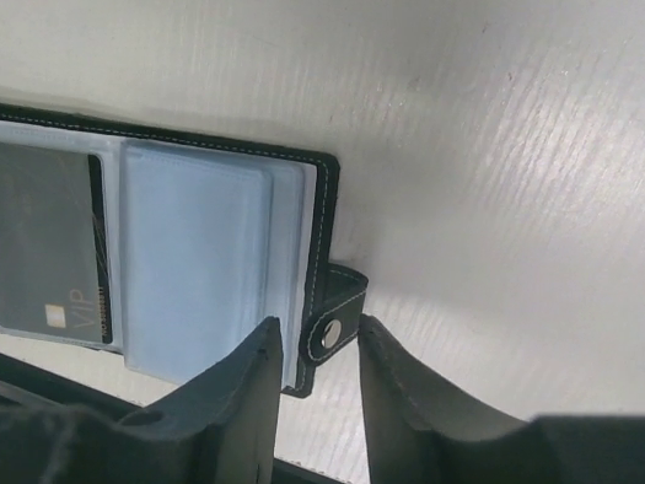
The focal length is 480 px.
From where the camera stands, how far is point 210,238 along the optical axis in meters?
0.187

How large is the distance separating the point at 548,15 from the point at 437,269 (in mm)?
90

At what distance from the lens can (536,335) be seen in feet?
0.597

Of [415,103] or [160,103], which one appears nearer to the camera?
[415,103]

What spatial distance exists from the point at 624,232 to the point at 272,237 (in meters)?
0.124

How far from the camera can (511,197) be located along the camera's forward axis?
0.168 metres

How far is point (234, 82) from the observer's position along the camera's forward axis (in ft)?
0.579

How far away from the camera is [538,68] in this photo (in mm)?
153

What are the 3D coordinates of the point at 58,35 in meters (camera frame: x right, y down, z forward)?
(-0.101, -0.079, 0.186)

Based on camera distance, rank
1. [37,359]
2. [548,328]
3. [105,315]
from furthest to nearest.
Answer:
1. [37,359]
2. [105,315]
3. [548,328]

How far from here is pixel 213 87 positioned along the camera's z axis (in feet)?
0.586

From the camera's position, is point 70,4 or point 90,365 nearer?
point 70,4

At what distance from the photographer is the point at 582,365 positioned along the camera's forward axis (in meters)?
0.182

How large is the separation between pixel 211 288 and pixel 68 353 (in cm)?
9.9

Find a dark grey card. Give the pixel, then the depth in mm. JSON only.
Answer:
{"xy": [38, 242], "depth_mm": 202}

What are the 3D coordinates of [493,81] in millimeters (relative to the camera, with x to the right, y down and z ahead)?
(56, -52, 157)

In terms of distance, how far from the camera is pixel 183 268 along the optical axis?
0.633ft

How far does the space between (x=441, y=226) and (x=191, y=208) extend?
9.5 cm
